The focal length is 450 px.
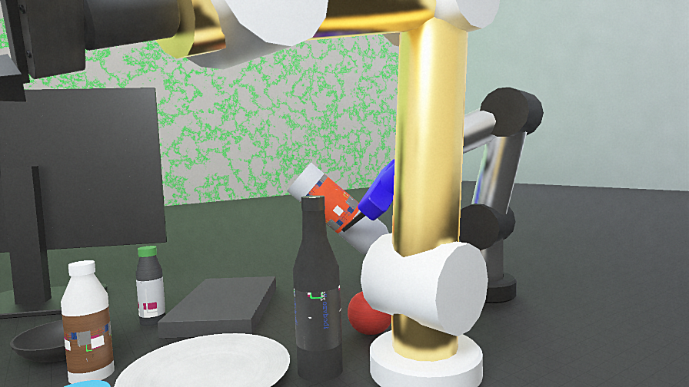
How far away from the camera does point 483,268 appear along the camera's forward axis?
0.548 m

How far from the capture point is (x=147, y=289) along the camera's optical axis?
76.5cm

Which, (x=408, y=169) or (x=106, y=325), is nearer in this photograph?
(x=408, y=169)

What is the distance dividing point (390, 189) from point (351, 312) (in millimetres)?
301

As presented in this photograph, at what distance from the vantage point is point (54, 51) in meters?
0.296

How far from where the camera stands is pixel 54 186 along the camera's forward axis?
2.946 ft

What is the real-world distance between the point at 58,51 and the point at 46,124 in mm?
713

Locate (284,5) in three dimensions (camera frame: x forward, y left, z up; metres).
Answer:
(0.353, 0.048, 0.148)

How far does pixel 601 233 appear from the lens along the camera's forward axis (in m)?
1.418

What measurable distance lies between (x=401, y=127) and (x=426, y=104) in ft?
0.139

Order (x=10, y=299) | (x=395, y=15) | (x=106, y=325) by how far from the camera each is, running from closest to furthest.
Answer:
(x=395, y=15), (x=106, y=325), (x=10, y=299)

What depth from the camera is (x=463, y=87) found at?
53.3 cm

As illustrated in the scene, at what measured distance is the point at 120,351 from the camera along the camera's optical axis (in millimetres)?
673

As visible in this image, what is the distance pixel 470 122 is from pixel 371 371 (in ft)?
1.501

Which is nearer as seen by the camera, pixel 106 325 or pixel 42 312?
pixel 106 325

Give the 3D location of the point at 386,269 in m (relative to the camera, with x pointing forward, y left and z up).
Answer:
(0.542, -0.051, -0.092)

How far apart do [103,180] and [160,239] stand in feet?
0.533

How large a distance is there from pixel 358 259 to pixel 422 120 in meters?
0.715

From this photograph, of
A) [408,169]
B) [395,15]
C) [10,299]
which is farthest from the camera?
[10,299]

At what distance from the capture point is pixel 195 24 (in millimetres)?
328

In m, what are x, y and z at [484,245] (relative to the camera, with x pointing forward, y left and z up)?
(0.816, -0.254, -0.095)

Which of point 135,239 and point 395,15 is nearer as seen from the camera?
point 395,15

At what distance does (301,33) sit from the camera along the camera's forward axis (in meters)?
0.366
